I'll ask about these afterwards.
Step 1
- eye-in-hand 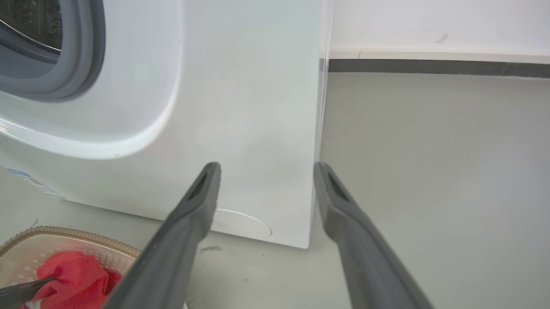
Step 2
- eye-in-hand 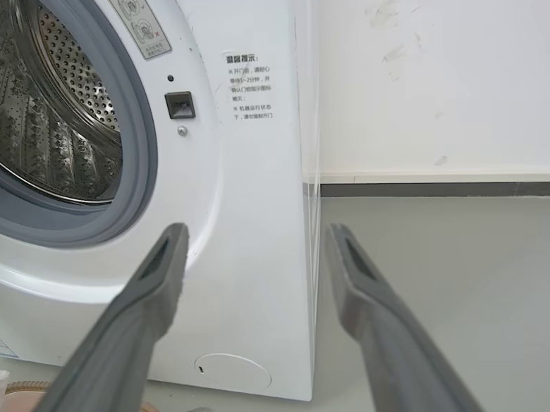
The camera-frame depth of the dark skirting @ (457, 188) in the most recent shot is 915 mm.
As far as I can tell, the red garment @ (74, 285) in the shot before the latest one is 317 mm from the camera.
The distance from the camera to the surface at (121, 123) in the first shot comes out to 253 mm.
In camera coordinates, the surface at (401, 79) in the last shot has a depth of 789 mm.
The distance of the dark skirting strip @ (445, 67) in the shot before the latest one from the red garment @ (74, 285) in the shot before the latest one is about 963 mm.
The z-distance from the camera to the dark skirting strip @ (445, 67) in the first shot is 680 mm.
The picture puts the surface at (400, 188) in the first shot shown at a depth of 487 mm.
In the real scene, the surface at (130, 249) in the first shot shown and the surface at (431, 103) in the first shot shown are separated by 734 mm, point to point.
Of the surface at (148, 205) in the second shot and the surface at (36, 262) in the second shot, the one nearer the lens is the surface at (148, 205) in the second shot.
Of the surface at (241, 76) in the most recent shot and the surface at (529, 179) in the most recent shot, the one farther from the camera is the surface at (529, 179) in the most recent shot.
